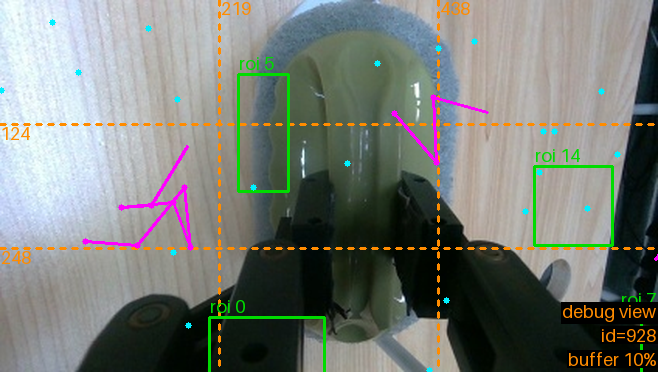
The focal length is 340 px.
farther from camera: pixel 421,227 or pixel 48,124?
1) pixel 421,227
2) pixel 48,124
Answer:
2
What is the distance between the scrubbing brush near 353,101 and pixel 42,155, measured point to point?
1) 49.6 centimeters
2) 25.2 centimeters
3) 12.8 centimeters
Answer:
3
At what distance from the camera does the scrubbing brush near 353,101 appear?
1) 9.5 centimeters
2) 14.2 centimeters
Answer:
1
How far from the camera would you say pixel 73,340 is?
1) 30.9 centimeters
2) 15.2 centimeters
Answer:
2
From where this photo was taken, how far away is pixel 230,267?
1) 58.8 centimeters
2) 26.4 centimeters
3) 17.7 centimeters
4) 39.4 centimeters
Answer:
3
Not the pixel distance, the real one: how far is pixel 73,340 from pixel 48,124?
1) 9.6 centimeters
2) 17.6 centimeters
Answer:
1
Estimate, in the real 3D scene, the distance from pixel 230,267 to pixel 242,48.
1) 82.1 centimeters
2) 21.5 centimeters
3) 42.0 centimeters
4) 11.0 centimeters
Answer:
4
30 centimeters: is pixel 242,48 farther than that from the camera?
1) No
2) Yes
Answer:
1
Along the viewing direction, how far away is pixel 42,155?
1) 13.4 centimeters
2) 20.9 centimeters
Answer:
1
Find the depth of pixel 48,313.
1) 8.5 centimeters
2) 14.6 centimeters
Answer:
2
